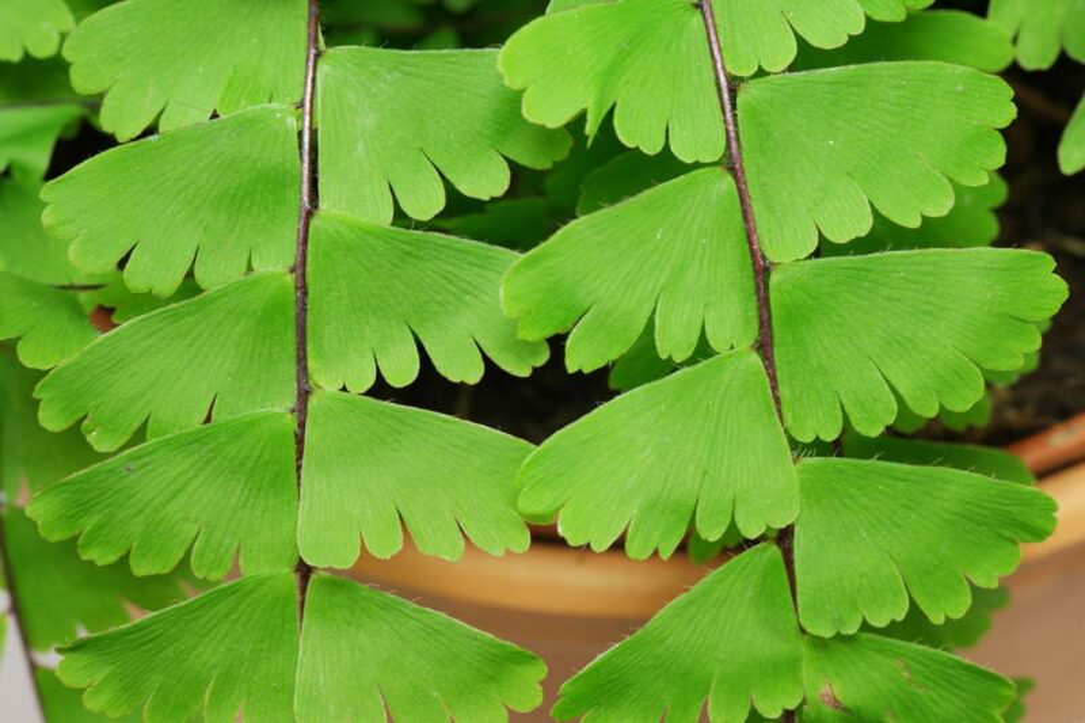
How far from the camera would you say the green leaflet at (884, 335) is?
[A] 6.8 cm [B] 12.3 cm [C] 3.7 cm
B
How wide is the green leaflet at (884, 335), so I know how far to open the claw? Give it in cm.
1.2 cm
I'd like the real length of the green leaflet at (884, 335), please.
[A] 4.7 cm [B] 9.9 cm [C] 21.0 cm [D] 2.2 cm
D
